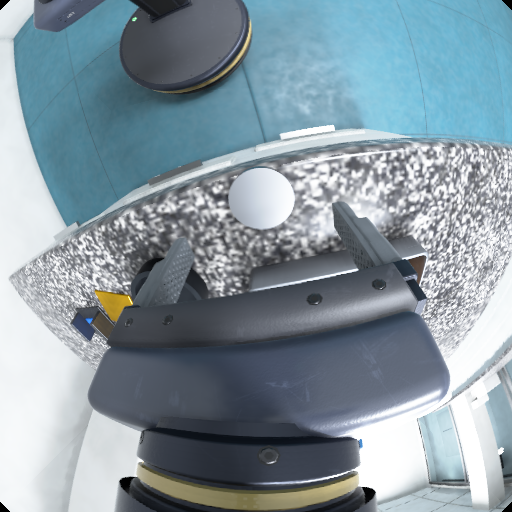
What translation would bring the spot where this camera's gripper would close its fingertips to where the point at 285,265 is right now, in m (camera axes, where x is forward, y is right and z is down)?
(0.112, 0.035, 0.030)

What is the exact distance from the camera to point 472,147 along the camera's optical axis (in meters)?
0.159

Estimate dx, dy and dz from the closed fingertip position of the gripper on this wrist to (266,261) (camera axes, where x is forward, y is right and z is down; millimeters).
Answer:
(125, 12, 25)

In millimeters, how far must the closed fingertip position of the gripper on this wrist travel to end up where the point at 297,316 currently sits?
104

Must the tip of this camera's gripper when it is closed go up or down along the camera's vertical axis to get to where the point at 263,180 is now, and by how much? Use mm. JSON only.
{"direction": "up", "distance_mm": 59}

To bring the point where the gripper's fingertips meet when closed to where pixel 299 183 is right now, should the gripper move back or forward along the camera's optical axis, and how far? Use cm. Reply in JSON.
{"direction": "forward", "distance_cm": 6.3}

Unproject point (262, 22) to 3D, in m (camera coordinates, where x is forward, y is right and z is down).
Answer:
(0.595, 0.032, -1.144)

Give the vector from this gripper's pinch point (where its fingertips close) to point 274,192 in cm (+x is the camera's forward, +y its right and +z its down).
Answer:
(6.1, 1.8, -4.8)

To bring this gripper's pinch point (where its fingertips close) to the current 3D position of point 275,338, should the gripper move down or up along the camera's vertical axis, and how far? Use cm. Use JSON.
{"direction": "down", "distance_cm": 4.1}

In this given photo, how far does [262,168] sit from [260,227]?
67mm

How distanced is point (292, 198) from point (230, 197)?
6.6cm

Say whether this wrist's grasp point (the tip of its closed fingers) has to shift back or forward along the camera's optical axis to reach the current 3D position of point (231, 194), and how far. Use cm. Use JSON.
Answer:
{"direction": "forward", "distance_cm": 6.3}

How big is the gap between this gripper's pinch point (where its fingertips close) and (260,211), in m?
0.080

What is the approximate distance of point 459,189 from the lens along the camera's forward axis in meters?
0.197

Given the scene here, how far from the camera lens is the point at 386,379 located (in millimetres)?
34

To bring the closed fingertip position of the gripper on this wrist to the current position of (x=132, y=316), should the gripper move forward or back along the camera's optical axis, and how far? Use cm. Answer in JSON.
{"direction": "back", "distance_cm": 7.9}

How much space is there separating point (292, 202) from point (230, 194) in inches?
2.61

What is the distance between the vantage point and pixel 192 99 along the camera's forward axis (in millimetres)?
853

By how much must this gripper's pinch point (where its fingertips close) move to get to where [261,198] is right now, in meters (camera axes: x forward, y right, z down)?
(0.065, 0.004, -0.042)

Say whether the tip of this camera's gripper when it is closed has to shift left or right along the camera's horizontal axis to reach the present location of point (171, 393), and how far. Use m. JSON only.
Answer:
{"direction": "left", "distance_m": 0.024}
